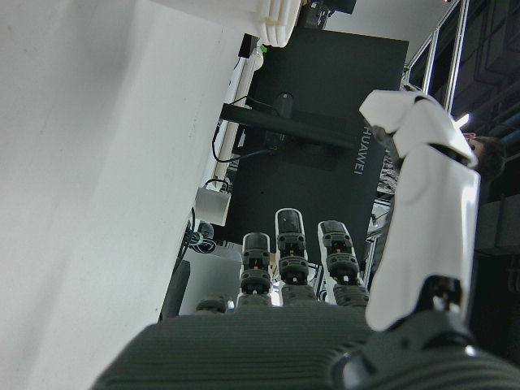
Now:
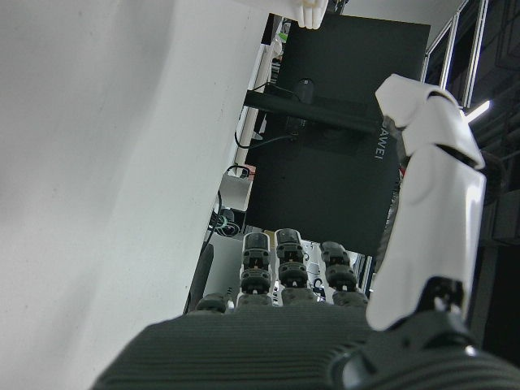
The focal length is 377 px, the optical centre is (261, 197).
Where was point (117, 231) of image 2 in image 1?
[67, 261]
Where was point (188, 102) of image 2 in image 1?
[153, 120]
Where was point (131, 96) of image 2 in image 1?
[81, 116]
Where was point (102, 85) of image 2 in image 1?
[43, 106]
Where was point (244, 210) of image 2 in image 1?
[223, 225]
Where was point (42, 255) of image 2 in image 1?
out of view
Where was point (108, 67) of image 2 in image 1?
[50, 86]
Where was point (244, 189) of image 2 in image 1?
[223, 204]
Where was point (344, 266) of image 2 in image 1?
moved
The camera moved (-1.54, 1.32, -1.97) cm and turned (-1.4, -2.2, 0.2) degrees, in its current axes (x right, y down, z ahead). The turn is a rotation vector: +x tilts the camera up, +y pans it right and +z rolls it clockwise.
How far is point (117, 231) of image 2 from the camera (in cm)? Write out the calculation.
Same point in image 1: (67, 261)
Lens distortion: small
With the camera's turn undone = (67, 261) rotated by (1.4, 2.2, -0.2) degrees = (86, 251)
Shift in x = 86 - 117 = -31 px
Pixels from centre = 86 - 261 = -175 px
Depth = (focal length · move right - pixels from centre · move ahead) / shift = (377 · (-1.54) - (-175) · (-1.97)) / (-31) = (-580.58 - 344.75) / (-31) = -925.33 / (-31) = 29.8 cm
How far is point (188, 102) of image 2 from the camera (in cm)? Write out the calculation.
Same point in image 1: (153, 120)
Lens distortion: small
With the camera's turn undone = (153, 120) rotated by (1.4, 2.2, -0.2) degrees = (168, 112)
Shift in x = 168 - 188 = -20 px
Pixels from centre = 168 - 261 = -93 px
Depth = (focal length · move right - pixels from centre · move ahead) / shift = (377 · (-1.54) - (-93) · (-1.97)) / (-20) = (-580.58 - 183.21) / (-20) = -763.79 / (-20) = 38.2 cm
